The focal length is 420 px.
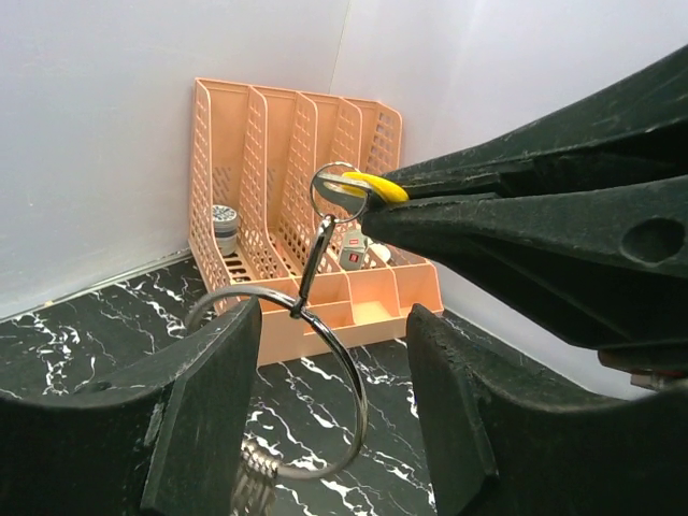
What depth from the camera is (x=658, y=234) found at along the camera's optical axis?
0.073 metres

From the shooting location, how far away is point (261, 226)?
0.653m

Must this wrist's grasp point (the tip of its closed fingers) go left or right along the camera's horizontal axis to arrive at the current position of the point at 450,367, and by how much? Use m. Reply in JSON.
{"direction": "right", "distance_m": 0.026}

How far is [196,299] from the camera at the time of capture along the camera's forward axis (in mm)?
617

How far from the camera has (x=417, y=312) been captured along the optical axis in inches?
5.22

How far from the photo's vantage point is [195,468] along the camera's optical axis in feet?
0.275

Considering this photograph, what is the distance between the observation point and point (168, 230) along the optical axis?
2.287ft

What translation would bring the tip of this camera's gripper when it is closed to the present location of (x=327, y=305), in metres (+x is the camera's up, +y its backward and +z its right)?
(-0.042, -0.425, -0.010)

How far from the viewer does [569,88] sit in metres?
0.571

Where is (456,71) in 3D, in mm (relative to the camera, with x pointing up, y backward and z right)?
(298, -659, 189)

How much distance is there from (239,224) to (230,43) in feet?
0.939

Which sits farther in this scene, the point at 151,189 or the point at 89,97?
the point at 151,189

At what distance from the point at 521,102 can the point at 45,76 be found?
2.021ft

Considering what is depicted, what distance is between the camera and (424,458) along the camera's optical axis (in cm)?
47.0

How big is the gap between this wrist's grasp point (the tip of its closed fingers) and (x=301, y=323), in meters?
0.383

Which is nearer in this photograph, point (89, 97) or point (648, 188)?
point (648, 188)

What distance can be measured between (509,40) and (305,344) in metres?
0.518

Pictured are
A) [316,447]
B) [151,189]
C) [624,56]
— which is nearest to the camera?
[316,447]

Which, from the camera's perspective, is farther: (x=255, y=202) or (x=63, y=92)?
(x=255, y=202)

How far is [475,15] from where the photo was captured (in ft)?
2.037

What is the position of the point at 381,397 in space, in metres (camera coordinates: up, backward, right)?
(-0.173, -0.534, 0.057)

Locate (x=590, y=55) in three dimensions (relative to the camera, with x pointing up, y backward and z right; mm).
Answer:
(269, -545, 333)

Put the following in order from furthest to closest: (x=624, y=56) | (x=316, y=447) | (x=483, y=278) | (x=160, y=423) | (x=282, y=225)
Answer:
(x=282, y=225), (x=624, y=56), (x=316, y=447), (x=483, y=278), (x=160, y=423)

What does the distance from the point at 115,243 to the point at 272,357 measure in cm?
30.3

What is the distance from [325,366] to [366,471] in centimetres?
15.1

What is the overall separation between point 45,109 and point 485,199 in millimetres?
555

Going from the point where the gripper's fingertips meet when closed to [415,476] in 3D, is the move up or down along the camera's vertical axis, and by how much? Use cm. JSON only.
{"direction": "down", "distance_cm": 21.3}
